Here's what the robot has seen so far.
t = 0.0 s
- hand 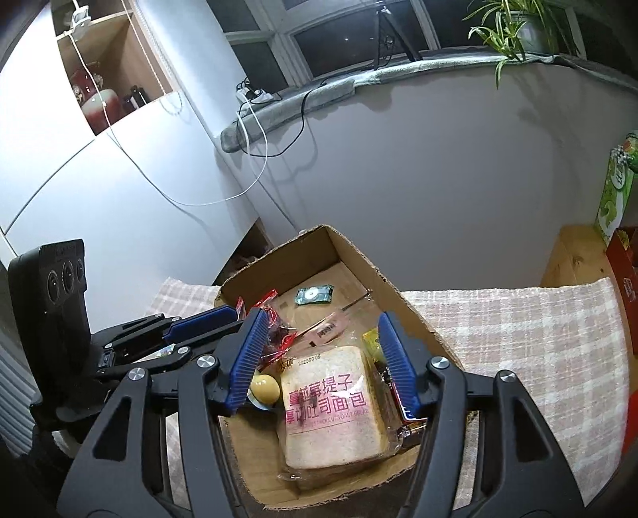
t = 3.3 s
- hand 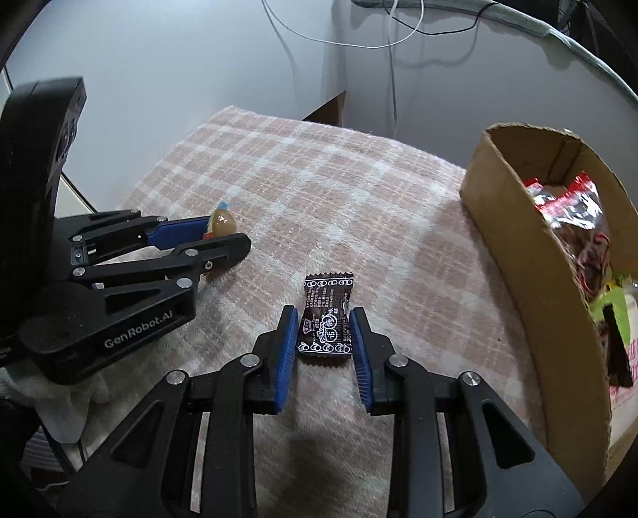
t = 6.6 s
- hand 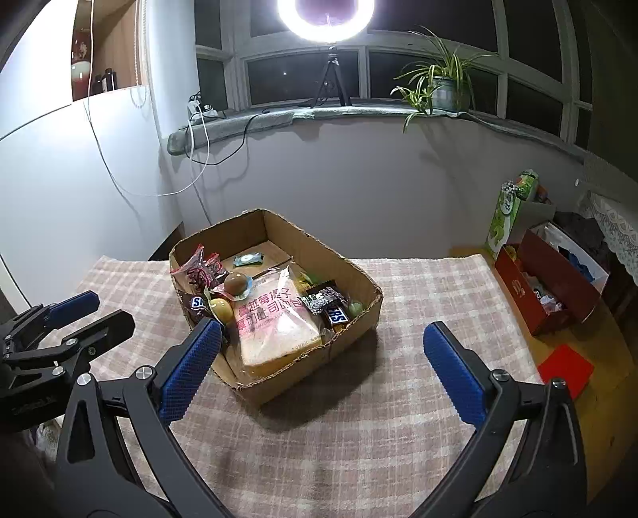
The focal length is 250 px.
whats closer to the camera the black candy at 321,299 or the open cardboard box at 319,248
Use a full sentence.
Comparing how far the black candy at 321,299 and the open cardboard box at 319,248 are from the camera, the nearer is the black candy.
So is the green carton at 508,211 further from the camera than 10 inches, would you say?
Yes
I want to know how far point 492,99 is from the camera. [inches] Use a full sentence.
Along the camera's viewing axis, point 492,99 is 40.0 inches out.
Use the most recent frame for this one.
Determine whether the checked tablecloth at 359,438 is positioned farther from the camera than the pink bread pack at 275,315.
No
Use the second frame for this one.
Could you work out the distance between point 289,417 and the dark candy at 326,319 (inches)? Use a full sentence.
The distance separating point 289,417 and the dark candy at 326,319 is roughly 2.2 inches.
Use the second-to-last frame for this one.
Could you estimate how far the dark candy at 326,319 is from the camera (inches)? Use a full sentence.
The estimated depth of the dark candy at 326,319 from the camera is 4.7 inches.
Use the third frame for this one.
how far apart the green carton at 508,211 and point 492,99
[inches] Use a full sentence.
The actual distance between the green carton at 508,211 and point 492,99 is close to 40.7 inches.
